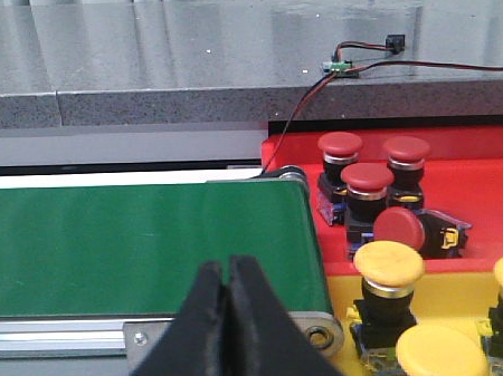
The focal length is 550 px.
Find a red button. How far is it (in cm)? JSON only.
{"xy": [398, 225], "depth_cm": 39.4}
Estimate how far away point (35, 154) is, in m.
0.622
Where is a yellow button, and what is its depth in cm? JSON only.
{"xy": [394, 264], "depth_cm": 30.9}
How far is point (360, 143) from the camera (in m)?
0.467
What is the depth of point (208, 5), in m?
1.062
